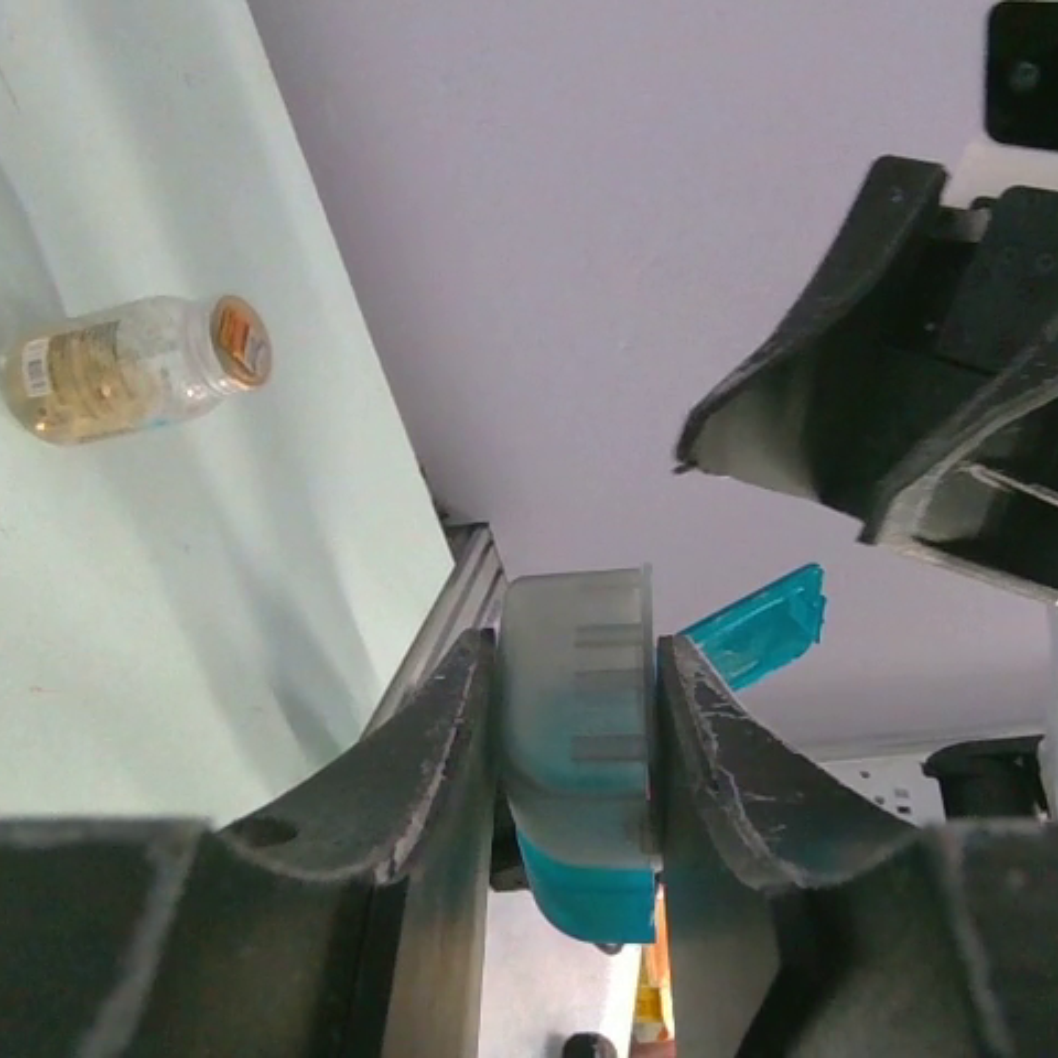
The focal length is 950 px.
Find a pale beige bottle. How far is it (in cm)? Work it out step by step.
Location: (137, 364)
Edges: (8, 398), (266, 334)
Size in pixels = sqrt((266 - 8)^2 + (398 - 334)^2) = 266 px
Physical size ≈ 10.4 cm
Distance = focal length * physical size / size in pixels = 950 * 10.4 / 266 = 37.1 cm
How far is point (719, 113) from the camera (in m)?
0.662
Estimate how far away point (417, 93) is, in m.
0.681
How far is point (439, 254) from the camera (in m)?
0.737
